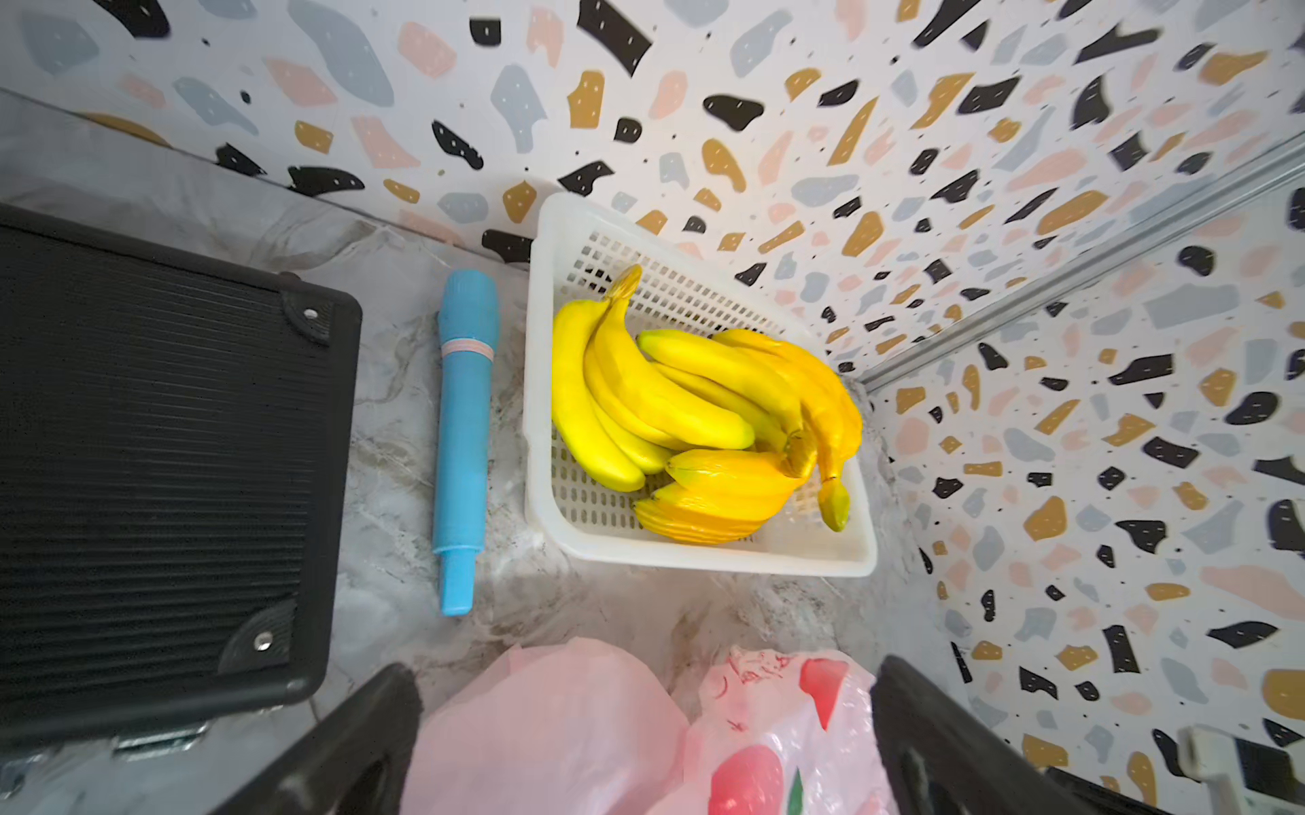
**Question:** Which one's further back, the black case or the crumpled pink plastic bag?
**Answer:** crumpled pink plastic bag

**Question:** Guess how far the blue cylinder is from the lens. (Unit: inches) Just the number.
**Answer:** 12.2

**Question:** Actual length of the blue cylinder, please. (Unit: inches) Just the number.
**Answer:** 9.0

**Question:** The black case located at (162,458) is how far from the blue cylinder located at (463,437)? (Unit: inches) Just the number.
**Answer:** 5.6

